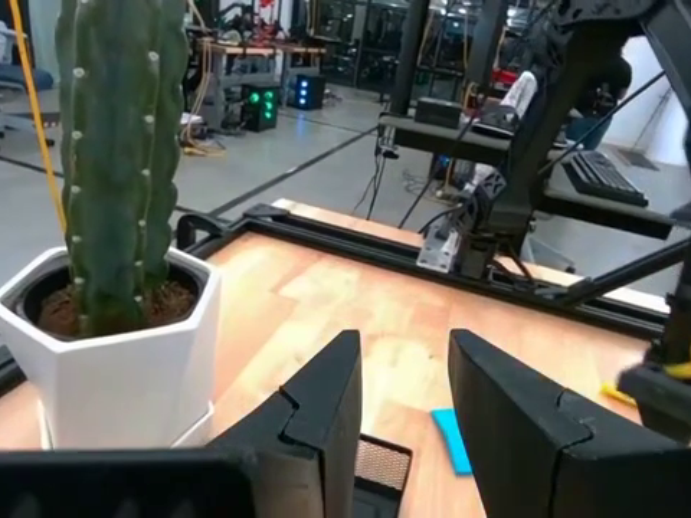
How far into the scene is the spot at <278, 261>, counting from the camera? 69.6 centimeters
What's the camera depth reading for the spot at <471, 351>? 9.0 centimeters
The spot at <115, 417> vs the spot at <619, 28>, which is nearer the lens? the spot at <115, 417>
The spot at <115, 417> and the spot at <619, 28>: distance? 56.4 centimeters
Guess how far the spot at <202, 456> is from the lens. 3.5 centimeters
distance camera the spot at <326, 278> 67.1 centimeters
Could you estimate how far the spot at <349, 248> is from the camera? 74.3 centimeters
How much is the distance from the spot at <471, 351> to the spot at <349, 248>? 65.5 centimeters
